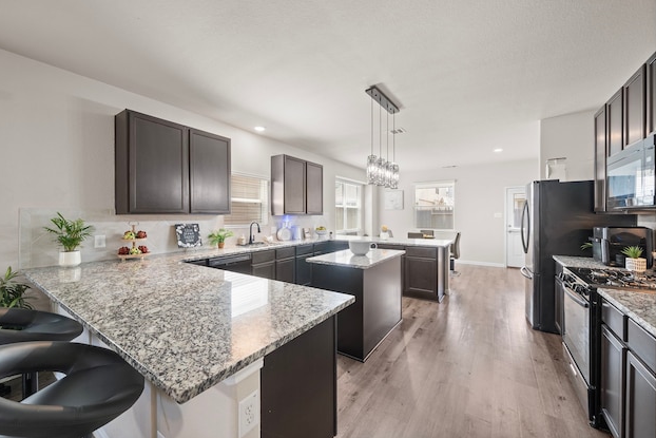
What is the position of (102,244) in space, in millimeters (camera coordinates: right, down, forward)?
(-2224, 248, 2675)

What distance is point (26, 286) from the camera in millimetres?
2133

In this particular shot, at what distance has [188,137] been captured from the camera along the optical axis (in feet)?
10.2

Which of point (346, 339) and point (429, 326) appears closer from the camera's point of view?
point (346, 339)

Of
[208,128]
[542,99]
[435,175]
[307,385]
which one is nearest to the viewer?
[307,385]

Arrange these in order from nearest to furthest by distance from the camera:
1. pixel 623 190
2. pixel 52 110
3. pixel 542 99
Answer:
pixel 623 190
pixel 52 110
pixel 542 99

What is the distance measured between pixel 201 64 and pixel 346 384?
2.93 meters

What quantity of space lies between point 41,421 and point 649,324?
2.08 m

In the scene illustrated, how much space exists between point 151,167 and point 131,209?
466 mm

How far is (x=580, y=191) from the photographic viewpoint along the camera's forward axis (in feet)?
9.55

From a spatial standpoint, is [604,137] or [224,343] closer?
[224,343]

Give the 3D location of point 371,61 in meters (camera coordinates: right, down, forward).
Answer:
(0.37, -1.34, 2.31)

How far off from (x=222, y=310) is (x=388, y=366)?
1.80 metres

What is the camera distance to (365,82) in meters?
2.69

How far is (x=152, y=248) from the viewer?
3.08 meters

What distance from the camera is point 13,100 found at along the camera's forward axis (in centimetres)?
220

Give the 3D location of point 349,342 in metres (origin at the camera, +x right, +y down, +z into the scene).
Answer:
(0.20, 1.16, 2.58)

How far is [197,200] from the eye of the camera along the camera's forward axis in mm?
3228

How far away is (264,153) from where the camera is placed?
451cm

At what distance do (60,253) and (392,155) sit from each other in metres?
5.37

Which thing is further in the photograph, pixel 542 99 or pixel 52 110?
pixel 542 99

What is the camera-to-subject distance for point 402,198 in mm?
8178

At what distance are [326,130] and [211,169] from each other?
1.81m
